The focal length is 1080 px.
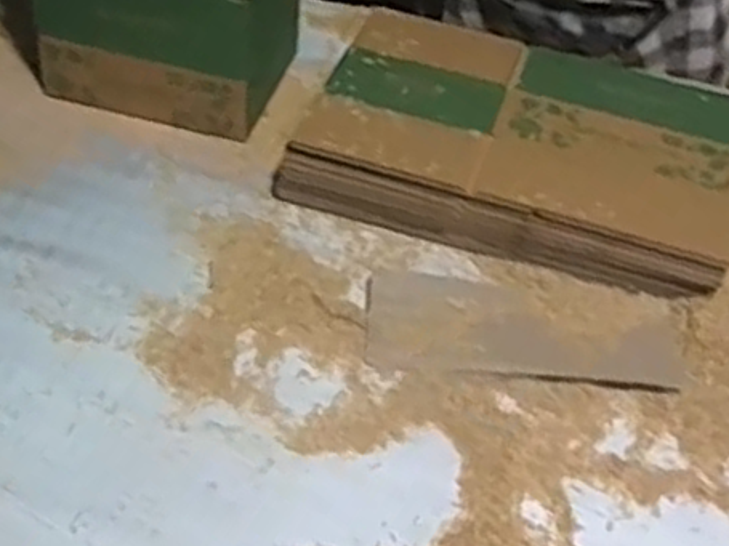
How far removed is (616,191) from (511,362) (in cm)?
20.1

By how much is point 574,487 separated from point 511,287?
8.64 inches

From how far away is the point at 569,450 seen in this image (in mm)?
946

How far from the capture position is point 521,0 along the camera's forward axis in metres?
1.26

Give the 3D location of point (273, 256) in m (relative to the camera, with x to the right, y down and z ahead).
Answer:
(-0.090, -0.016, 1.062)

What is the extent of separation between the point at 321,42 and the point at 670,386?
61.8 centimetres

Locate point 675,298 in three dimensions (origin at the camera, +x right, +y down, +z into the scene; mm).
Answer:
(297, 24, 1056)

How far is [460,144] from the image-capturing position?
109.2cm

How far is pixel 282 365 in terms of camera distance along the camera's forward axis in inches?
38.29

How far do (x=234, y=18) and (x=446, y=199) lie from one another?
288mm

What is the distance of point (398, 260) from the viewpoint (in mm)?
1078

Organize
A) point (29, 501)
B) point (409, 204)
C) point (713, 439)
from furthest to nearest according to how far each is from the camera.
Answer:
point (409, 204) → point (713, 439) → point (29, 501)

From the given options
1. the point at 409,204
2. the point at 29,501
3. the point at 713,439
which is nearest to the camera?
the point at 29,501

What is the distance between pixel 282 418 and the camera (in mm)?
935

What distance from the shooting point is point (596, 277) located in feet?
3.50

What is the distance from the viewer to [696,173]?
1.09 meters

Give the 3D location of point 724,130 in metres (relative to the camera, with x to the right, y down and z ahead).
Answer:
(0.379, -0.151, 1.156)

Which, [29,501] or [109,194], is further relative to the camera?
[109,194]

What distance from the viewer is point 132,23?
1.12 meters

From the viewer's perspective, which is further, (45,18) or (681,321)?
(45,18)

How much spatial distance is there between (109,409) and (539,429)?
0.37 metres

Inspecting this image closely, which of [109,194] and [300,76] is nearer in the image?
[109,194]

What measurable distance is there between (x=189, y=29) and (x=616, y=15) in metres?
0.50
